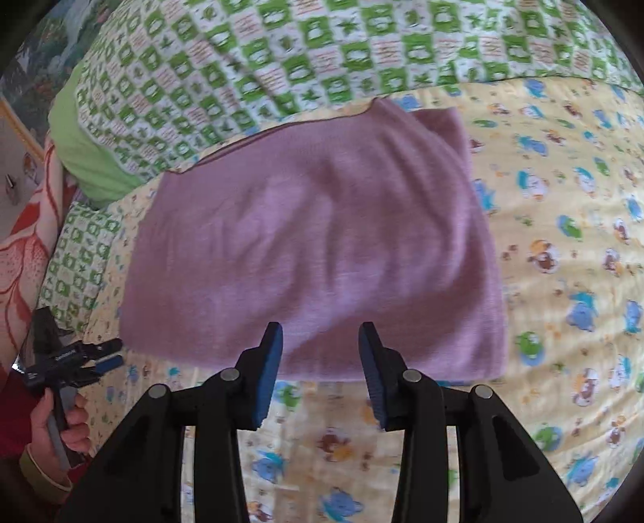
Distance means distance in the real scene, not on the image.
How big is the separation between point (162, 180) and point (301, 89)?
0.305 meters

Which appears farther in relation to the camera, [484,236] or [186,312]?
[186,312]

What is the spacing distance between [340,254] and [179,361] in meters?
0.224

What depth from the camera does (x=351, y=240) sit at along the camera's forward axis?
211mm

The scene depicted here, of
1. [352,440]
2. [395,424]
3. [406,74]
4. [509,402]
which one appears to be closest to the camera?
[395,424]

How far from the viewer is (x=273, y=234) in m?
0.244

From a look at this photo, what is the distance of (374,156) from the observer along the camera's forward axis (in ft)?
0.716

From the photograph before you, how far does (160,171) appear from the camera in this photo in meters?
0.456

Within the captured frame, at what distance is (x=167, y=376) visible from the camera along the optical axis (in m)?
0.244

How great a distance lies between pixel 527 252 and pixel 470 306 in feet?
0.251

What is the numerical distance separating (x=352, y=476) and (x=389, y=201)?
22.7 centimetres

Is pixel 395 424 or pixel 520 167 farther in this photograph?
pixel 520 167

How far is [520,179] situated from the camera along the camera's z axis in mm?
161

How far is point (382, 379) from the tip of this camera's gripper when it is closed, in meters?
0.057

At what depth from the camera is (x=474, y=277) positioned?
15.1cm

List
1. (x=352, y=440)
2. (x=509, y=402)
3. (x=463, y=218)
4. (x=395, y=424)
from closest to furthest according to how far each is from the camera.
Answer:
(x=395, y=424), (x=509, y=402), (x=352, y=440), (x=463, y=218)

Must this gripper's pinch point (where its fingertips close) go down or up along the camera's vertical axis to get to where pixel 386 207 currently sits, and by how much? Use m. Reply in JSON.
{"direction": "up", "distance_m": 0.087}

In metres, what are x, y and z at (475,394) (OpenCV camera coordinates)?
(0.051, 0.042, 0.061)

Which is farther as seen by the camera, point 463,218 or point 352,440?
point 463,218

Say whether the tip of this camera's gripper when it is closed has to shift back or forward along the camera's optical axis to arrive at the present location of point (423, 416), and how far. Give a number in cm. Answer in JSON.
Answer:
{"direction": "back", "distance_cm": 7.4}

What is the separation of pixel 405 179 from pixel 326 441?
0.229m

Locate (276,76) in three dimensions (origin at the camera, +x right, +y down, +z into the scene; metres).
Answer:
(-0.064, -0.280, 0.282)

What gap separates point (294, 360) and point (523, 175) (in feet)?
0.885

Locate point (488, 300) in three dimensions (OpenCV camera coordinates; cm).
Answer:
(11.7, 2.4, 14.1)

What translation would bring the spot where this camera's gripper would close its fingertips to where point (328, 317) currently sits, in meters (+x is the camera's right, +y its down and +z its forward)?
(0.006, 0.006, 0.073)

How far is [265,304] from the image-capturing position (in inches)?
8.83

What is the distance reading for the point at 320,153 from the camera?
0.826 ft
